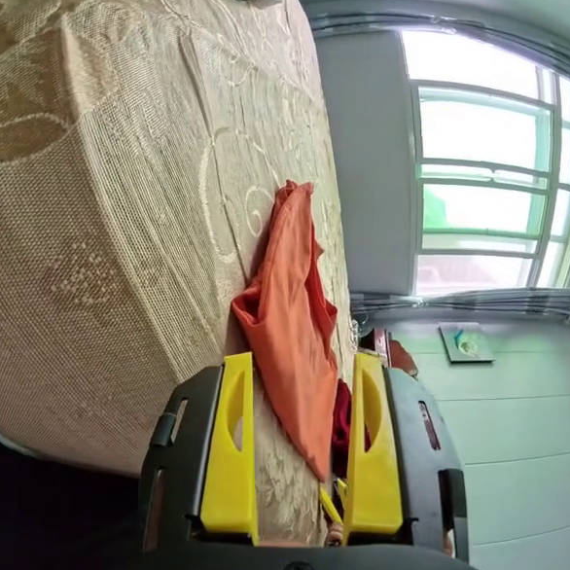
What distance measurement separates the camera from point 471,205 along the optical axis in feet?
8.136

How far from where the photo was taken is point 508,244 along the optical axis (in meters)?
2.569

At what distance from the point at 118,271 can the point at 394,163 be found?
2.656 metres

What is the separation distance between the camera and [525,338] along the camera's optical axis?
7.976ft

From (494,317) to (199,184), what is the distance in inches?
142.78

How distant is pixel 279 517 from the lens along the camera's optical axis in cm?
33.8

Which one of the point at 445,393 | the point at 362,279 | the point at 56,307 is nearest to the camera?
the point at 56,307

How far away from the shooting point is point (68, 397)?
0.474 feet

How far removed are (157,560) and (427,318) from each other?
11.332 feet

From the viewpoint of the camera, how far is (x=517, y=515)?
101.9cm

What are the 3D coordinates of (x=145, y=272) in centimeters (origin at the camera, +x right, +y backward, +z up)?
(-9.9, -18.6, 1.3)

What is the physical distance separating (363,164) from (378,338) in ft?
5.518

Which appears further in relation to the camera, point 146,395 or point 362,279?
point 362,279

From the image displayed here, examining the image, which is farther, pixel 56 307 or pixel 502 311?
pixel 502 311

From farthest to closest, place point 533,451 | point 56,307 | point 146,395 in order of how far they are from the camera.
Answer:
point 533,451
point 146,395
point 56,307

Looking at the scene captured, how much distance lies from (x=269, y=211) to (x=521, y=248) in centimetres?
343.8

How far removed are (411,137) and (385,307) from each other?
1.817 meters

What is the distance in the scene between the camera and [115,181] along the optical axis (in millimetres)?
159

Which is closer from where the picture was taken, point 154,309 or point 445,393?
point 154,309

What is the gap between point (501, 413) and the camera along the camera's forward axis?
1.776 meters

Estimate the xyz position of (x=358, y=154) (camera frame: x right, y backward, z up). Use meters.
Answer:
(0.619, -2.325, 1.190)

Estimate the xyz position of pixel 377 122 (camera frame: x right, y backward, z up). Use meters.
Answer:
(0.751, -2.146, 1.447)

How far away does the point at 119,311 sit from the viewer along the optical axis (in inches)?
6.47
